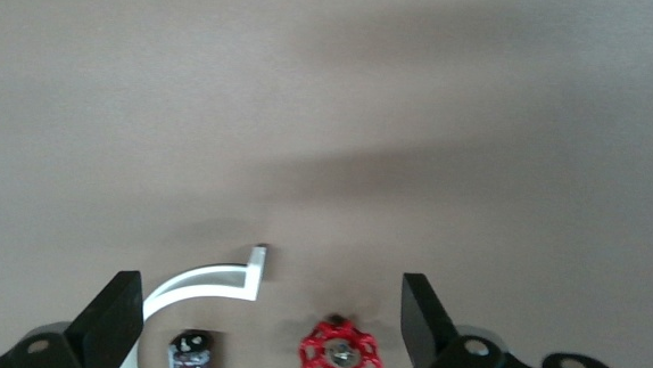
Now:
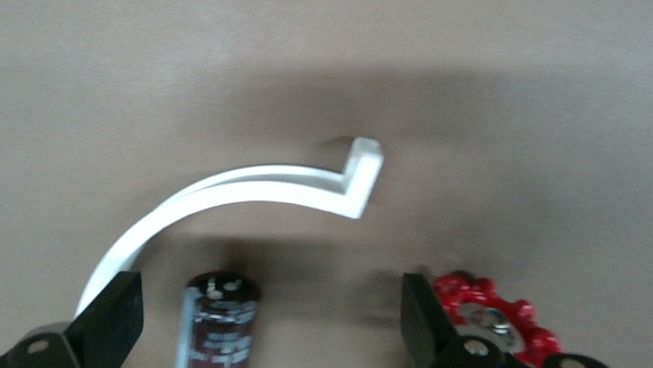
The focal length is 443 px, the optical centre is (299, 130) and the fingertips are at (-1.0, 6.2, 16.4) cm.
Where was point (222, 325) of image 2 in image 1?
[189, 366]
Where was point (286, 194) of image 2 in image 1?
[212, 290]
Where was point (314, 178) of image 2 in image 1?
[233, 273]
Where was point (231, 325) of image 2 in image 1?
[195, 366]
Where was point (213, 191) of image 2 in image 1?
[169, 295]
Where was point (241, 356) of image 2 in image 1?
out of view
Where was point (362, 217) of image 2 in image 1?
[257, 299]
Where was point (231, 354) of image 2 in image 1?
out of view
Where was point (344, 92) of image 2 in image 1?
[243, 218]
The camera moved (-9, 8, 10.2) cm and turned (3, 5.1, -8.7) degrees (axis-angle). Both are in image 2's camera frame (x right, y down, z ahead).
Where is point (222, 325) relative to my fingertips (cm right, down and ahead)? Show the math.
In image 1: (189, 366)
Lens distortion: small
With the camera's turn undone = (189, 366) rotated by (-3, -5.1, 8.7) degrees = (103, 381)
Disparity in x = 103 - 222 = -119 px
Pixels from centre = 103 - 299 = -196 px
Depth = (focal length * move right - pixels from centre * move ahead) / disparity = (443 * (-9) - (-196) * 10.2) / (-119) = (-3987 - (-1999.2)) / (-119) = -1987.8 / (-119) = 16.7 cm
Right of the camera = (x - centre x) * depth / focal length = (222 - 299) * 16.7 / 443 = -2.9 cm
Down from the camera = (y - centre y) * depth / focal length = (325 - 130) * 16.7 / 443 = 7.4 cm
Offset = (right, down, depth) - fingertips = (-2.9, 7.4, 16.7) - (-1.0, 6.2, 16.4) = (-1.9, 1.2, 0.3) cm
Between the fingers? maybe
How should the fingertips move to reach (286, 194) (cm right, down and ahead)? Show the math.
In image 1: (212, 290)
Lens distortion: small
With the camera's turn undone = (212, 290) rotated by (-3, -5.1, 8.7) degrees = (142, 302)
Disparity in x = 142 - 286 = -144 px
Pixels from centre = 142 - 299 = -157 px
Depth = (focal length * move right - pixels from centre * move ahead) / disparity = (443 * (-9) - (-157) * 10.2) / (-144) = (-3987 - (-1601.4)) / (-144) = -2385.6 / (-144) = 16.6 cm
Right of the camera = (x - centre x) * depth / focal length = (286 - 299) * 16.6 / 443 = -0.5 cm
Down from the camera = (y - centre y) * depth / focal length = (194 - 130) * 16.6 / 443 = 2.4 cm
Offset = (right, down, depth) - fingertips = (-0.5, 2.4, 16.6) - (-1.0, 6.2, 16.4) = (0.5, -3.8, 0.2) cm
Between the fingers? no
